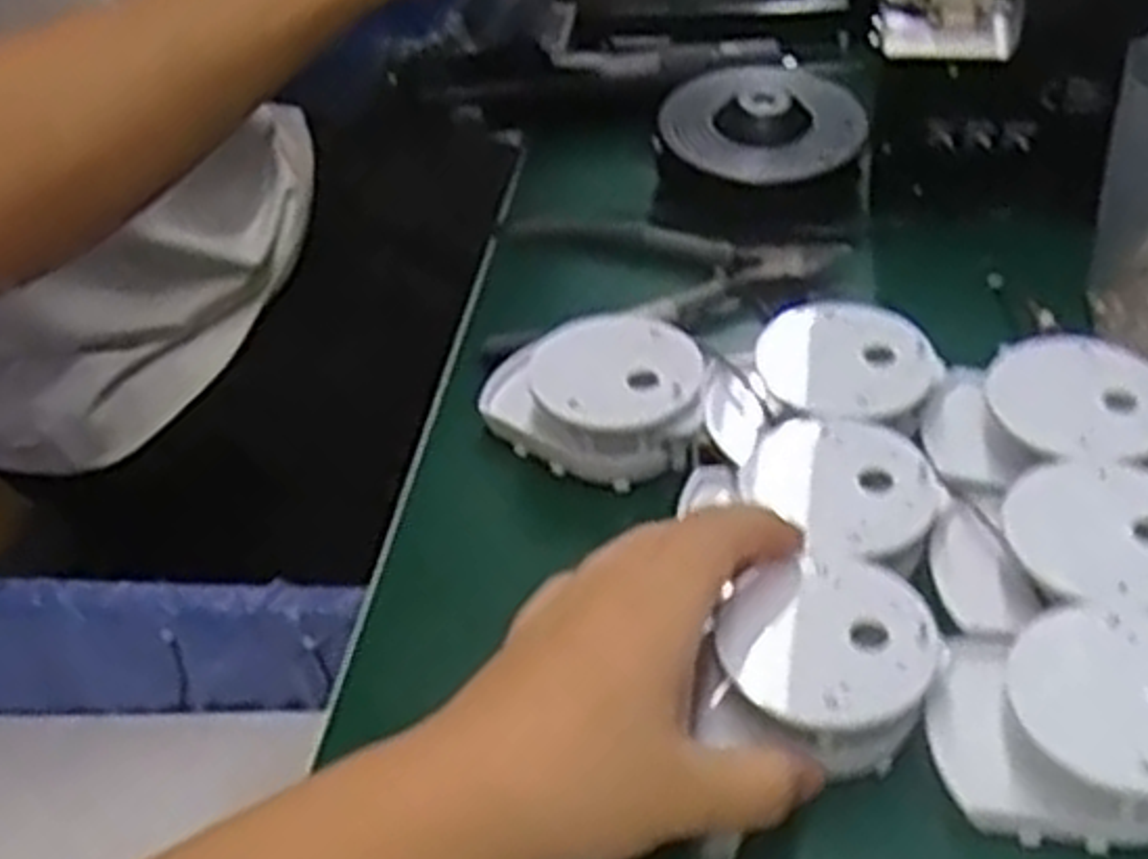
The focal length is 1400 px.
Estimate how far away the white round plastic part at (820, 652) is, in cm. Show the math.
Opposite edges: (714, 622), (931, 689)
Actual size ≈ 6.9 cm
Size in pixels = √((931 - 714)² + (689 - 622)²) = 227 px
Distance from the camera = focal length × actual size / size in pixels = 1400 × 6.9 / 227 = 42.6 cm
